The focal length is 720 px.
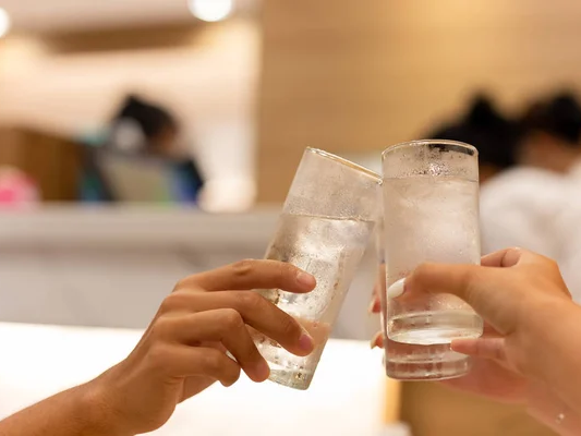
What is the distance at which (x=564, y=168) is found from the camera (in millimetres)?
2586

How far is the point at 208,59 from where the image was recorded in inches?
190

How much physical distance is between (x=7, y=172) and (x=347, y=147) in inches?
74.0

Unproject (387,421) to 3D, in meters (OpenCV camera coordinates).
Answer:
(0.16, 0.33, 1.17)

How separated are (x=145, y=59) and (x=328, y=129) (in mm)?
1880

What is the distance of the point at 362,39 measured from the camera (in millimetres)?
3620

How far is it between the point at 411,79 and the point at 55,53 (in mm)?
2862

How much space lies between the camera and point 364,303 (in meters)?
1.17

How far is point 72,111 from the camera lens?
514cm

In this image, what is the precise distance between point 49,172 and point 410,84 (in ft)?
6.36

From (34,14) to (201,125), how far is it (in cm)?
139

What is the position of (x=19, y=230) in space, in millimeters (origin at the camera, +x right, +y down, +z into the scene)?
(-502, 23, 1337)

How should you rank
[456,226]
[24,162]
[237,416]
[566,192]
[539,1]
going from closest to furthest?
[456,226], [237,416], [566,192], [24,162], [539,1]

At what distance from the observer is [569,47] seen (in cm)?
327

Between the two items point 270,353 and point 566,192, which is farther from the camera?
point 566,192

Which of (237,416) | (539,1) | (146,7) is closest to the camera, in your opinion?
(237,416)

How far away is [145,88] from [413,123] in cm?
220

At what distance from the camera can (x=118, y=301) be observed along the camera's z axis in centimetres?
129

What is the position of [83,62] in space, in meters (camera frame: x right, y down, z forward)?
(-1.46, -1.10, 5.09)

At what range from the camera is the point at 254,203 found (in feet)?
13.0

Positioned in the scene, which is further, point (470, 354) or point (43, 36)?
point (43, 36)

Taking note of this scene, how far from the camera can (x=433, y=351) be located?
2.18ft

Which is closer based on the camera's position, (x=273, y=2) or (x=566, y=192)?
(x=566, y=192)
